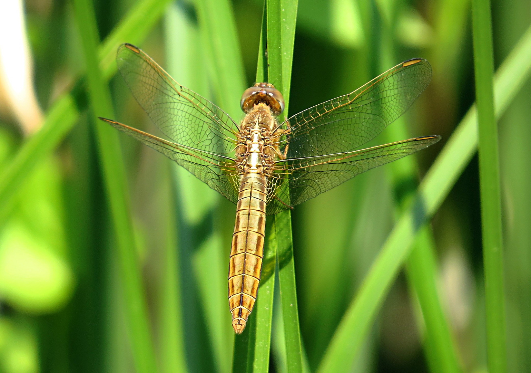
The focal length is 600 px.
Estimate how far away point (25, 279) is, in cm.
10.8
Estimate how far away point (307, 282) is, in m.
0.13
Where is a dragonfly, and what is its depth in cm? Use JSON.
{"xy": [270, 147], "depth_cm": 9.9}
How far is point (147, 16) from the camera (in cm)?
8.8
